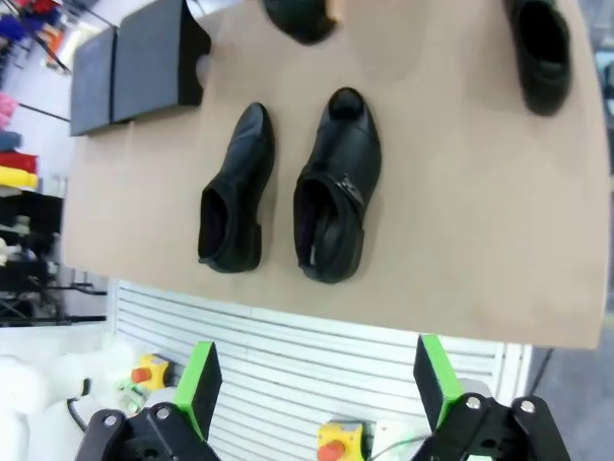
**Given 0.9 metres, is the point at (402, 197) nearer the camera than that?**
yes

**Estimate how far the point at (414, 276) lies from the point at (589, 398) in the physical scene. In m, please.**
1.13 metres

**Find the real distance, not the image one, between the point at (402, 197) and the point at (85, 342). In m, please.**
1.15 metres

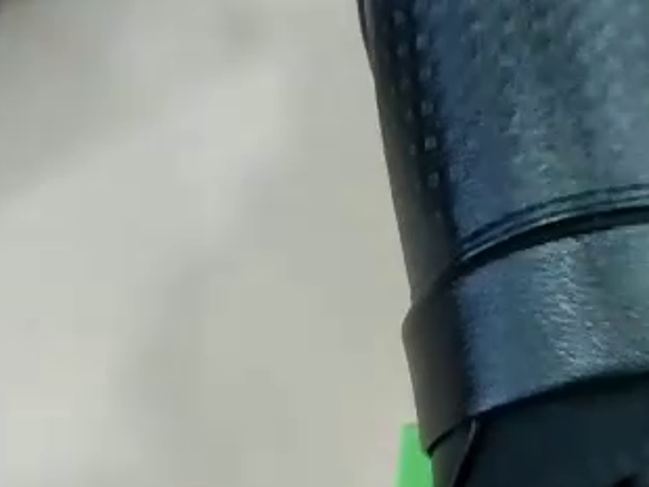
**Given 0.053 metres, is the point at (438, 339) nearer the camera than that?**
no

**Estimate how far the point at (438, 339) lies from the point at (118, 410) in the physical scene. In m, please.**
0.25 metres

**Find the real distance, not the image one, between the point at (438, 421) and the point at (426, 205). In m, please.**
0.03 metres

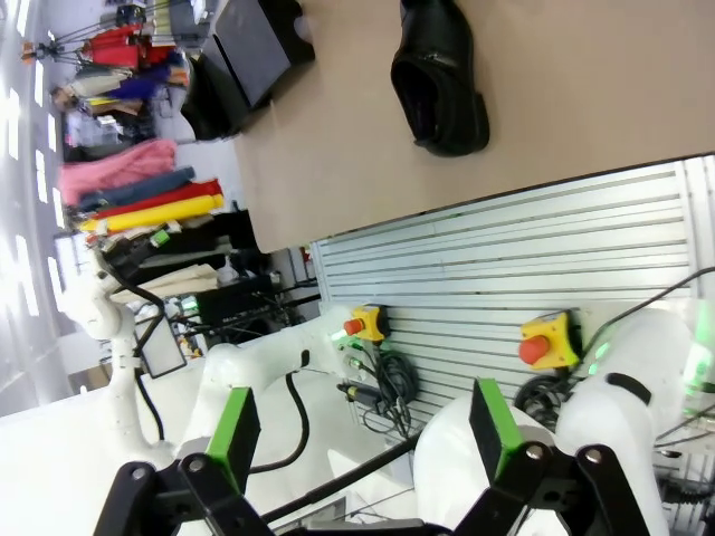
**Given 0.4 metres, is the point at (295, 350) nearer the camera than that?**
no

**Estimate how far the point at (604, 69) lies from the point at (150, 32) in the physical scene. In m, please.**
4.98 metres

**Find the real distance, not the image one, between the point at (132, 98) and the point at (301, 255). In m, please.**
3.44 metres

